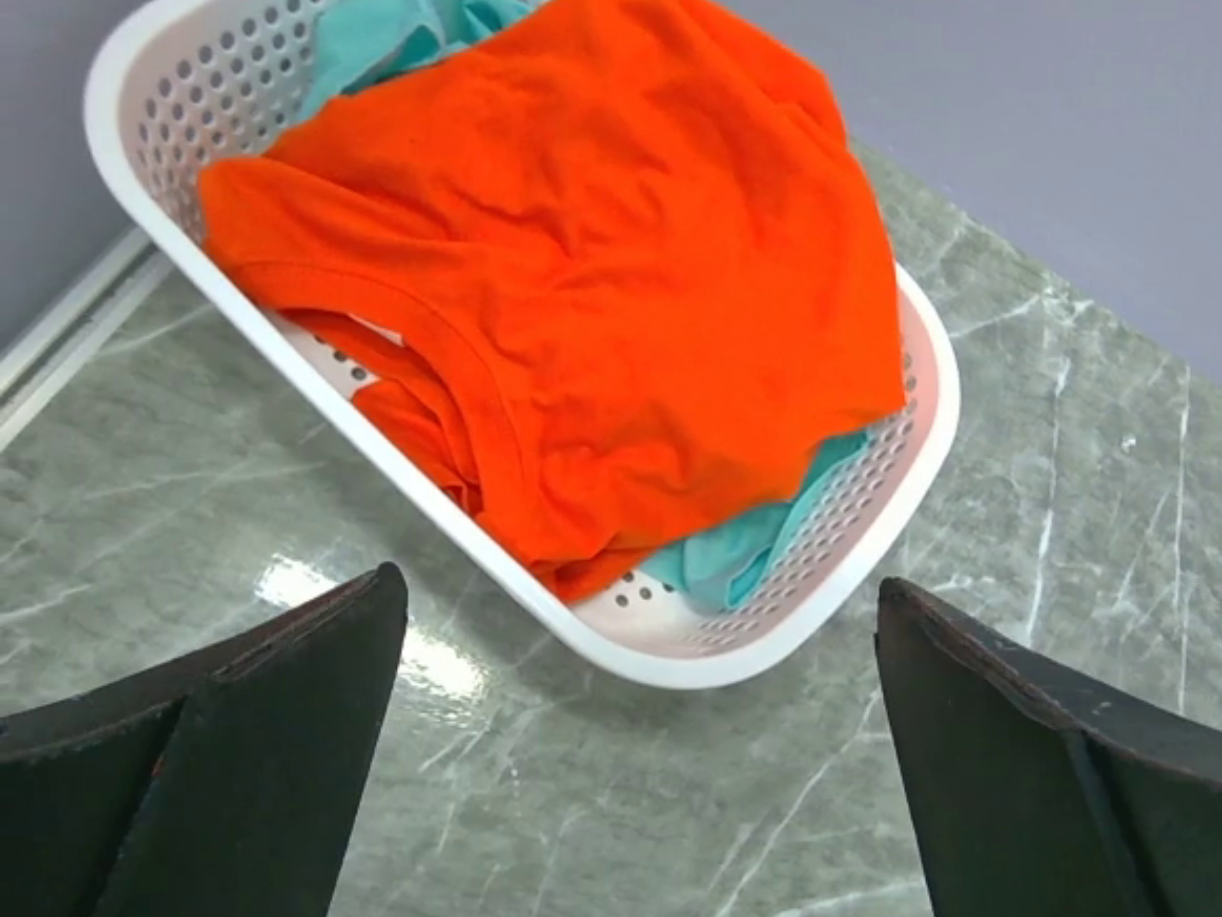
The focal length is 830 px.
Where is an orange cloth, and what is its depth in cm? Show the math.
Position in the image: (611, 226)
Edge pixels: (461, 52), (693, 532)
Apparent size = sqrt((693 - 461)**2 + (532 - 52)**2) = 533 px
Physical size ~ 23.9 cm
Distance = focal length * physical size / apparent size = 830 * 23.9 / 533 = 37.2 cm
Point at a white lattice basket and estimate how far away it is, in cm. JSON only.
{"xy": [198, 80], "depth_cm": 33.8}
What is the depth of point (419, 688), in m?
0.355
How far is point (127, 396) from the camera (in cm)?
35.2
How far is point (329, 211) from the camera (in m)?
0.354
